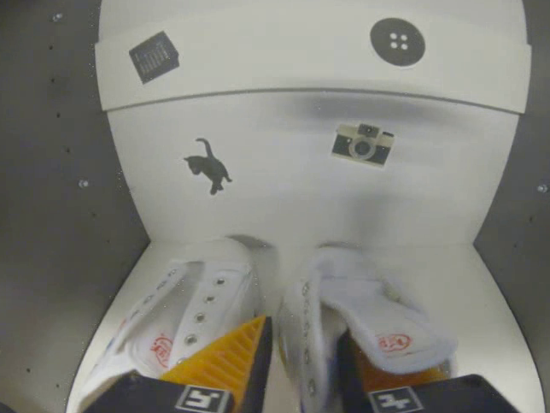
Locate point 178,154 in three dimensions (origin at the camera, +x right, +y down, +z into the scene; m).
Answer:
(-0.078, -0.047, 0.206)

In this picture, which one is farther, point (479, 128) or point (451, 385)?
point (479, 128)

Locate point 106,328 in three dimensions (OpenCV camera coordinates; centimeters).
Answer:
(-14.0, 11.1, 16.9)

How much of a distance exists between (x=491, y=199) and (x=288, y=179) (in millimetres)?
187

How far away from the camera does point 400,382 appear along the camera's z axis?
6.9 centimetres

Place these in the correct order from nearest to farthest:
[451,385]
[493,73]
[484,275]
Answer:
[451,385] → [493,73] → [484,275]

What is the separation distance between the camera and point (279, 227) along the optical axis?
0.236 meters

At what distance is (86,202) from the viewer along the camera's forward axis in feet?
0.593

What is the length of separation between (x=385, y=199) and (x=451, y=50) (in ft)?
0.481

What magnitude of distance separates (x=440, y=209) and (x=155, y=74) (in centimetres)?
26.1

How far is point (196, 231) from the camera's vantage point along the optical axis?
25.1 centimetres

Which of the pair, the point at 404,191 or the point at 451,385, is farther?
the point at 404,191

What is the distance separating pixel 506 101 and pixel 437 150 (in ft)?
0.269

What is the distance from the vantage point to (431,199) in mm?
203

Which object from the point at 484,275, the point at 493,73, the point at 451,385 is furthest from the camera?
the point at 484,275

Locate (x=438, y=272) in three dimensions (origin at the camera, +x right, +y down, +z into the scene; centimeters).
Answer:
(14.0, 6.6, 20.2)

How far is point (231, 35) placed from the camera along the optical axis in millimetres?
149

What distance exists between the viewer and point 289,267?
232 mm

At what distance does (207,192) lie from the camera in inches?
8.84

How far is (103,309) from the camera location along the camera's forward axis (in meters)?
0.183

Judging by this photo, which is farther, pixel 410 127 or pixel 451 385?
pixel 410 127

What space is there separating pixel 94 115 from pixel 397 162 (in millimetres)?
246

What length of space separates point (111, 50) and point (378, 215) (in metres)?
0.277
